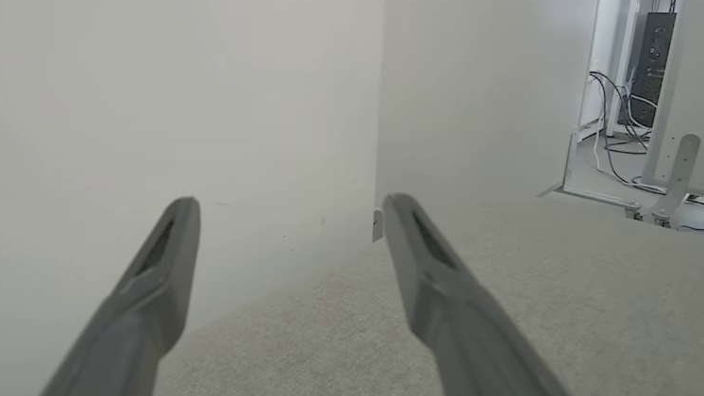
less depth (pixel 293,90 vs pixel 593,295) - Pixel 593,295.
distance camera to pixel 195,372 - 0.276 m.
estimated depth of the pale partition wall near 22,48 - 0.294 m.
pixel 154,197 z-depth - 0.417 m.
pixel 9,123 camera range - 0.305 m.
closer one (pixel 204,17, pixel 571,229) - Pixel 204,17.
